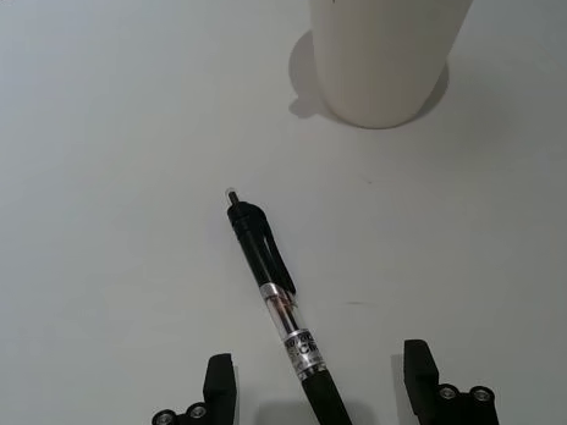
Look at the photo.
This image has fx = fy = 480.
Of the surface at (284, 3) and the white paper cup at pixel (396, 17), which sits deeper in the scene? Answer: surface at (284, 3)
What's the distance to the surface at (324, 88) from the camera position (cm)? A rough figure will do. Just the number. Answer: 26
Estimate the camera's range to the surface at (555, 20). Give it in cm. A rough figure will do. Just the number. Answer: 31
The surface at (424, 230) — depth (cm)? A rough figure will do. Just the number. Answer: 24
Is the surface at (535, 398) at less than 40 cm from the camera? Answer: Yes.
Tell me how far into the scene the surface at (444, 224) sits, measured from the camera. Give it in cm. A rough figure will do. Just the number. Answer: 24
